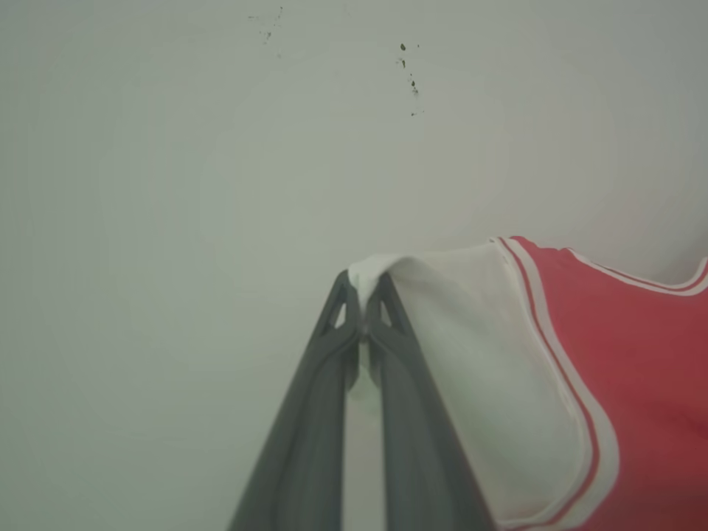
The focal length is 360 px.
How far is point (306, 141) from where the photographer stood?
0.330 m

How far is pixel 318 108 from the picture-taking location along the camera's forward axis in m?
0.328

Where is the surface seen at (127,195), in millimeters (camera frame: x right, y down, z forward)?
(-191, -59, 311)

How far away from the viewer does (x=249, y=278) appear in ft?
1.110

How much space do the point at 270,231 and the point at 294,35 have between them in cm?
17.7

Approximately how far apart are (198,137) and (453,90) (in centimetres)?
24.6

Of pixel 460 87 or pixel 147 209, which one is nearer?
pixel 147 209

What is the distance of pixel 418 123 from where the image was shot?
1.143ft

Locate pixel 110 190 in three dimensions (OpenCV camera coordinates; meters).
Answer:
(-0.204, -0.063, 0.308)

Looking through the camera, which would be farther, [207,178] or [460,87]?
[460,87]

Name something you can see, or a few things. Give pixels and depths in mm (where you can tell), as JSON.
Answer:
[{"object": "garment", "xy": [701, 369]}, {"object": "pale wall", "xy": [200, 147], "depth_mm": 316}]

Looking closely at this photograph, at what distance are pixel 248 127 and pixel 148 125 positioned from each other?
0.081m

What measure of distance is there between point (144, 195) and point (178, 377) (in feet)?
0.541

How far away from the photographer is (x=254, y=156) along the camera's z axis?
1.065ft

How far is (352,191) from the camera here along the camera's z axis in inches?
13.64

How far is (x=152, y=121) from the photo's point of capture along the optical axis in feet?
1.007

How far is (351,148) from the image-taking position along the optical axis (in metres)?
0.338
